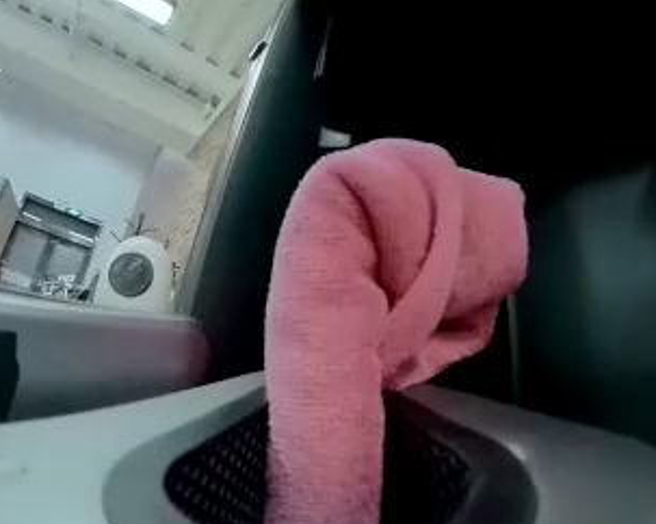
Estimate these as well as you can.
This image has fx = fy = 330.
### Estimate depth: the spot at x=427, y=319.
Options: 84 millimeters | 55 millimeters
84 millimeters

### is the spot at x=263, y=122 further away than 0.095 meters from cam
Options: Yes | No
Yes

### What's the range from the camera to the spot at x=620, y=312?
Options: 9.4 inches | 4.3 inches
9.4 inches

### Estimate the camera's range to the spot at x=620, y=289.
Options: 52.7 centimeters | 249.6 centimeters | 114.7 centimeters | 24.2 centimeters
24.2 centimeters

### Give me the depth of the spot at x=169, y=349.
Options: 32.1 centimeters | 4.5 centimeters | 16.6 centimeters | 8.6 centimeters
8.6 centimeters

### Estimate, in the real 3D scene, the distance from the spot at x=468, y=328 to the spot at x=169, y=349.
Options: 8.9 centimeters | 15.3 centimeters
8.9 centimeters

